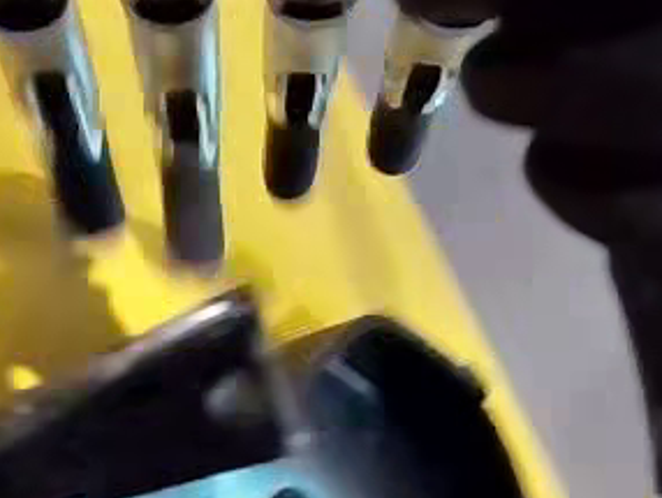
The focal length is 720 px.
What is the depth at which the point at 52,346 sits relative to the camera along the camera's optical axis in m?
0.15

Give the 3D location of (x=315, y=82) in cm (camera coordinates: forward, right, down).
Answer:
(14.7, -0.3, -3.2)

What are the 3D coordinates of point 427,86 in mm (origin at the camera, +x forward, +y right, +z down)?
(176, 21, -36)

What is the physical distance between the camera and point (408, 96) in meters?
0.18

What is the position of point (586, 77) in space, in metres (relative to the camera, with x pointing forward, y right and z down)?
(0.065, 0.021, -0.014)

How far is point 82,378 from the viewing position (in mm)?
107

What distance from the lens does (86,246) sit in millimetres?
168

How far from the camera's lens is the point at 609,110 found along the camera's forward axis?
6.6 centimetres

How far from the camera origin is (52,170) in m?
0.13

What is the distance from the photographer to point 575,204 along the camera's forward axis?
0.07 metres

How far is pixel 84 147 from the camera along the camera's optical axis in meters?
0.13

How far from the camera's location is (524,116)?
0.07 metres

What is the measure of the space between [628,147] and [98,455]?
0.09 meters
